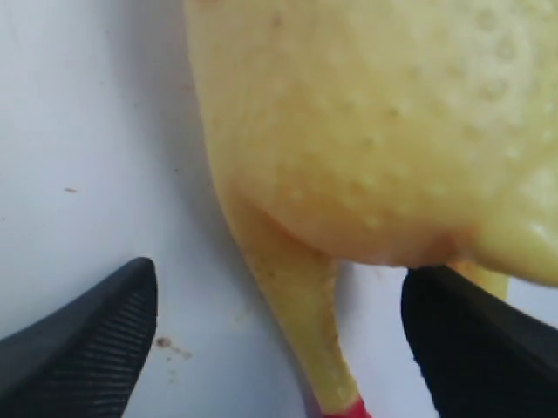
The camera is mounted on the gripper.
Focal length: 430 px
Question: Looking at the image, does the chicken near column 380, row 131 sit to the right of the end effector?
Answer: yes

